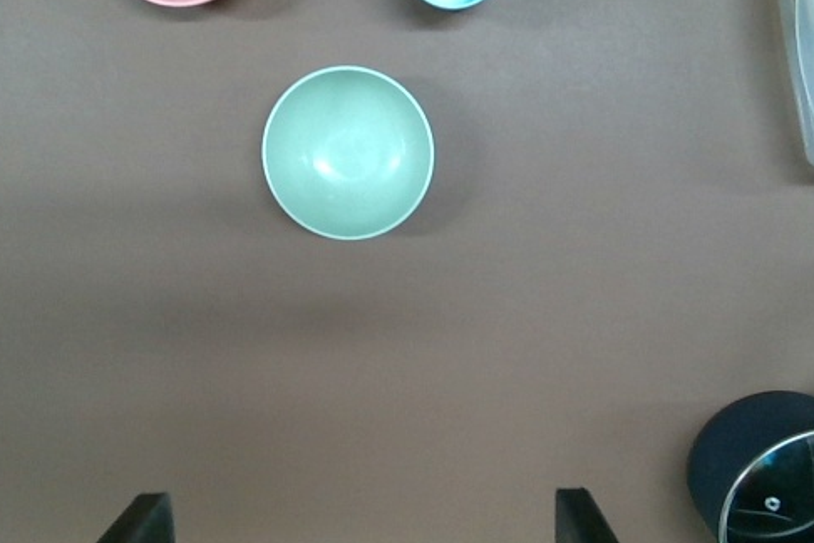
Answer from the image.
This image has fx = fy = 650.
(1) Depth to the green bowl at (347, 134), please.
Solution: Looks like 55.6 cm.
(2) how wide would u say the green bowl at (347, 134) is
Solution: Close to 14.0 cm.
